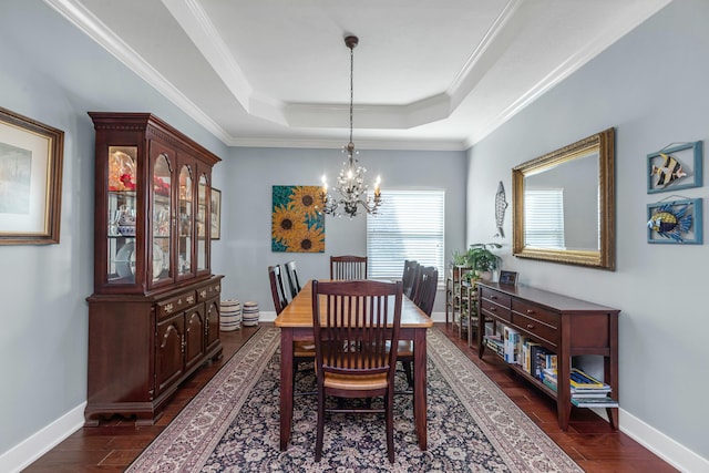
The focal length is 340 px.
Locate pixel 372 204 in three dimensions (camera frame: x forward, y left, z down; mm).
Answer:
(5188, -282, -495)

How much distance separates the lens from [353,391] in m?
1.93

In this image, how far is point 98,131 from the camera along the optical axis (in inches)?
90.9

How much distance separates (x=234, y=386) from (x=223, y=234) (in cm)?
256

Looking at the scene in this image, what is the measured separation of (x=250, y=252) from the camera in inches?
199

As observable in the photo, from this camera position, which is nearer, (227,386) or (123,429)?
(123,429)

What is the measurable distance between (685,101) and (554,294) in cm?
163

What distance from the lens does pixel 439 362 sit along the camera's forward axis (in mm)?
3414

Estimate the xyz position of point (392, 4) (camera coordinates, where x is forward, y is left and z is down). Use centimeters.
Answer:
(240, -27, -165)

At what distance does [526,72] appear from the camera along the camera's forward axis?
9.59 ft

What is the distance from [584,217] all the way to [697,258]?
35.4 inches

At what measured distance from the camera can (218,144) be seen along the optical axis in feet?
15.4

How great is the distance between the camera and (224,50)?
2.98 m

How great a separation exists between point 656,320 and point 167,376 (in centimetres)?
329

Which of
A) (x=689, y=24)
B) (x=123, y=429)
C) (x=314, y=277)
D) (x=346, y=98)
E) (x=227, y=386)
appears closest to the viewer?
(x=689, y=24)

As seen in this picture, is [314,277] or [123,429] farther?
[314,277]

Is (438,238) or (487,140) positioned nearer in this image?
(487,140)

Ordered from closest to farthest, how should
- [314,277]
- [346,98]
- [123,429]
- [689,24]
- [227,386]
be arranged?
[689,24]
[123,429]
[227,386]
[346,98]
[314,277]

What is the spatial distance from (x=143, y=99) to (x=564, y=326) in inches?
147

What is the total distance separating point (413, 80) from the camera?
11.9 ft

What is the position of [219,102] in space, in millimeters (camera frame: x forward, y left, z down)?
(3660, 1464, -1458)

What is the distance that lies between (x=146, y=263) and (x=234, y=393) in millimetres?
1252

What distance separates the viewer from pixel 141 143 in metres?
2.34
